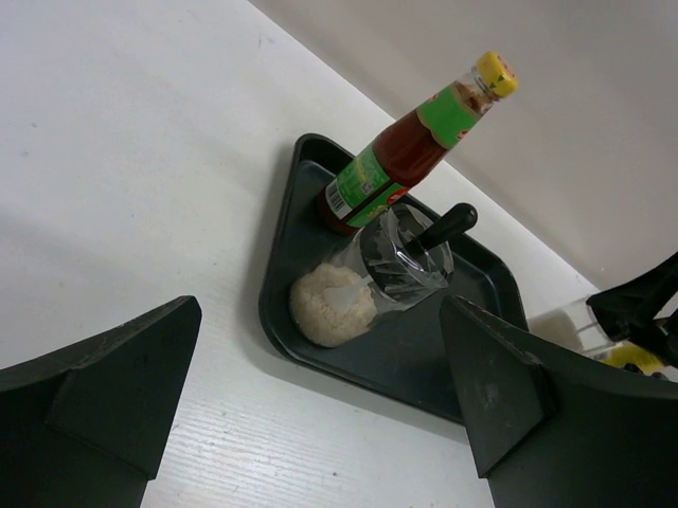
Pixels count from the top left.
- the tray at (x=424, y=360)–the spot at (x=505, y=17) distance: 42 centimeters
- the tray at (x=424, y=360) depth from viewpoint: 38 centimeters
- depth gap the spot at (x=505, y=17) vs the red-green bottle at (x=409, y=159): 17 centimeters
